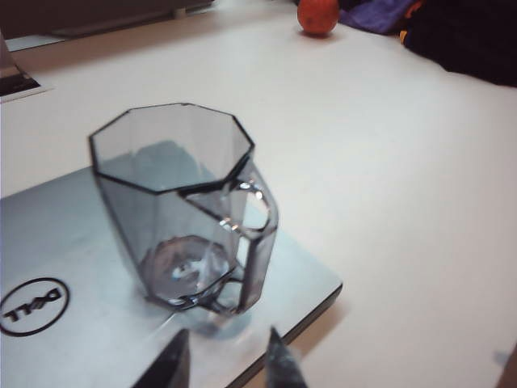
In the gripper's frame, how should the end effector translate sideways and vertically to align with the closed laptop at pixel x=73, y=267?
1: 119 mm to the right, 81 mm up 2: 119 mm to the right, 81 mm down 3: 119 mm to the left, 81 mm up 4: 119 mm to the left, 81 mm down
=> 4: 119 mm to the left, 81 mm down
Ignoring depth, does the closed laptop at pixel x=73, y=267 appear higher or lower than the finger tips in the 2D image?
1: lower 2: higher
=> 2: higher
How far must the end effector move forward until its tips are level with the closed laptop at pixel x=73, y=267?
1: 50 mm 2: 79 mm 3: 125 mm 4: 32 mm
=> 3: 125 mm
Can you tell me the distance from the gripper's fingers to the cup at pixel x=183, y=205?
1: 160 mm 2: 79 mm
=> 2: 79 mm
